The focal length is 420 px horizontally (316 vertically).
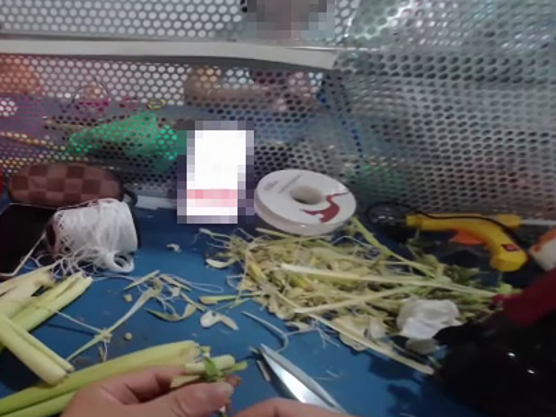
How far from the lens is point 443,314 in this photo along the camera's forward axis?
433mm

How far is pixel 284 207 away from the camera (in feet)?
1.718

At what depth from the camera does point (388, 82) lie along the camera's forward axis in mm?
599

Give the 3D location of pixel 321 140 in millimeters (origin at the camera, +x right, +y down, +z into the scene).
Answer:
(42, -109, 596)

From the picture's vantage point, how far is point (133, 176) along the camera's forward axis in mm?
590

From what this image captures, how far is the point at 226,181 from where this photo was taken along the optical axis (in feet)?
1.837

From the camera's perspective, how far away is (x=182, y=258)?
1.589 ft

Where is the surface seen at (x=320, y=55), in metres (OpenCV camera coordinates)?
(0.030, -0.199, 0.486)

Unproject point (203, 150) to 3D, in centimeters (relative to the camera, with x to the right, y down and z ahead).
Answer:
(-9.2, -9.5, 53.9)

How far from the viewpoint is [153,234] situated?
0.514 metres

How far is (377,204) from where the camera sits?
0.627 m

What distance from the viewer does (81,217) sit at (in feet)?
1.333
